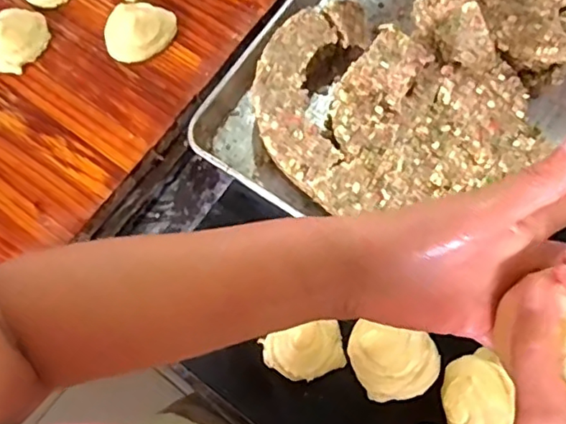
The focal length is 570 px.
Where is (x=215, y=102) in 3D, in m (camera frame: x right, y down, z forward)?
(-0.080, -0.131, 0.694)

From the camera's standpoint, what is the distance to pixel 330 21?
2.279 ft

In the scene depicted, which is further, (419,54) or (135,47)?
(135,47)

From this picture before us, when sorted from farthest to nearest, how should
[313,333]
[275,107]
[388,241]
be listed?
1. [275,107]
2. [313,333]
3. [388,241]

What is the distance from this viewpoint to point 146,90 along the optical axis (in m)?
0.718

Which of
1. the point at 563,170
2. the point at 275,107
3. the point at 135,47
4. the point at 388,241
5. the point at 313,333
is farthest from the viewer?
the point at 135,47

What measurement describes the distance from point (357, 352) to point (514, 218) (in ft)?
1.202

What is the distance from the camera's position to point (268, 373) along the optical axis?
2.066 ft

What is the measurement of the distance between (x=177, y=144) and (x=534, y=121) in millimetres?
431

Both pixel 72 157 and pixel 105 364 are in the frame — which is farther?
pixel 72 157

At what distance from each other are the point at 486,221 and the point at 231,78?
50.5 centimetres

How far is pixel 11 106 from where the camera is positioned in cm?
73.5

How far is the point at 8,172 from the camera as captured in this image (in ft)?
2.312

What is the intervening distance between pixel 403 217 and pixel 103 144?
0.531 m

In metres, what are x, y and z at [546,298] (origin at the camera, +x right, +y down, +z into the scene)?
(0.117, 0.039, 0.249)

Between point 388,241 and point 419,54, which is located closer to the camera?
point 388,241

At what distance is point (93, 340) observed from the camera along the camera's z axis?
306 millimetres

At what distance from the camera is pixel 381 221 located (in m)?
0.264

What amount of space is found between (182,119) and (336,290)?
47.9cm

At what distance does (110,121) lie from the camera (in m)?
0.704

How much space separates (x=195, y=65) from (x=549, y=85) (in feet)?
1.421

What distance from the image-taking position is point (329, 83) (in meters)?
0.725

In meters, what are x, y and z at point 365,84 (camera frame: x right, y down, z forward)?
(0.094, -0.143, 0.649)
